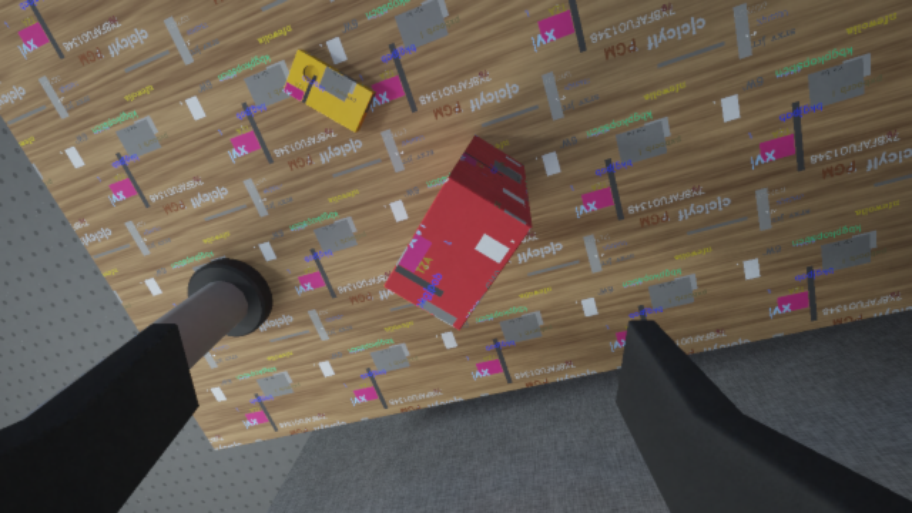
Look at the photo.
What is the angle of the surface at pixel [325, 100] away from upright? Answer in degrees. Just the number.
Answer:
90
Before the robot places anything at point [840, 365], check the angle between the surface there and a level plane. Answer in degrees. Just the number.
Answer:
90
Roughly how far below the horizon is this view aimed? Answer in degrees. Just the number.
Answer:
67
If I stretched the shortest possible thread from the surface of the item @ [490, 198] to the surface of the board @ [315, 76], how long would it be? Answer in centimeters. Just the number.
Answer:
10
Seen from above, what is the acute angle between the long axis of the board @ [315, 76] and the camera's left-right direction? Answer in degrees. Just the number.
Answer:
29
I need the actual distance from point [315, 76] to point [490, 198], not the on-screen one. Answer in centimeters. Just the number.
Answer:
25
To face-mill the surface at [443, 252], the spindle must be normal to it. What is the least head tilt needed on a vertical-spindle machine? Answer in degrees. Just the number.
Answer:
0
